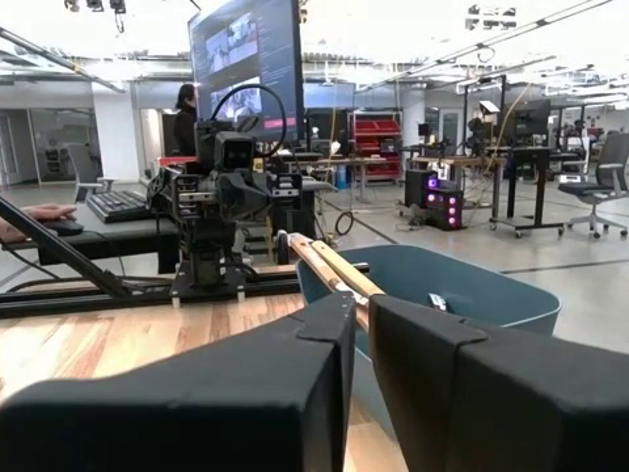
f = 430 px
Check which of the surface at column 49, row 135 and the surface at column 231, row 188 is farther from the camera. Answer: The surface at column 49, row 135
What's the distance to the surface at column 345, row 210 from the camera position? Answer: 5.62 m
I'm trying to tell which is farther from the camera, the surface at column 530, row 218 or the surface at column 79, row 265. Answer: The surface at column 530, row 218
